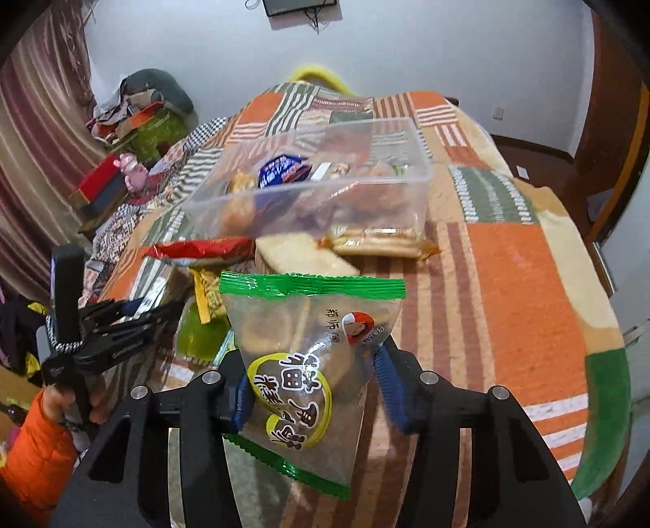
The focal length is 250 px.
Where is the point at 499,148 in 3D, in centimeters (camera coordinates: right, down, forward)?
(129.8, -86.2, 128.1)

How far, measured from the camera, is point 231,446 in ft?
0.47

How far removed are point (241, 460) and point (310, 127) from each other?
370mm

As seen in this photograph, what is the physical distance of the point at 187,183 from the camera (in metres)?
0.57

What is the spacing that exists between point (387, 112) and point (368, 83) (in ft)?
3.19

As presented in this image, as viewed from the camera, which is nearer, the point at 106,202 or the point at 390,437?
the point at 390,437

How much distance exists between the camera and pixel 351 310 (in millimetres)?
95

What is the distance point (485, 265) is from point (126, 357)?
1.075ft

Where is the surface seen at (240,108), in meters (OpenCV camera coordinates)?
(-0.534, -1.120, 1.421)

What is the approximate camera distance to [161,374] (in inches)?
8.24

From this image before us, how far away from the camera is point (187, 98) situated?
127.4 centimetres

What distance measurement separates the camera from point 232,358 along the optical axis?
0.09 meters

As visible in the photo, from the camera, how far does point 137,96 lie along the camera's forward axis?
3.554 ft

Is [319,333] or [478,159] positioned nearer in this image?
[319,333]

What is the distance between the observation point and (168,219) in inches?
15.91

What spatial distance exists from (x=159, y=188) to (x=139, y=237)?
1.824 feet

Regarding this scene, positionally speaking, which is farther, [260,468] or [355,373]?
[260,468]

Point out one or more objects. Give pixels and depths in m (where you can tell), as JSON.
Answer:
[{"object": "biscuit pack", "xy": [378, 240], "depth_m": 0.199}, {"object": "clear plastic bin", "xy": [325, 183]}, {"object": "sandwich cake", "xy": [305, 256], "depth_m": 0.189}, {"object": "green top seal", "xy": [312, 286], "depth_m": 0.101}]
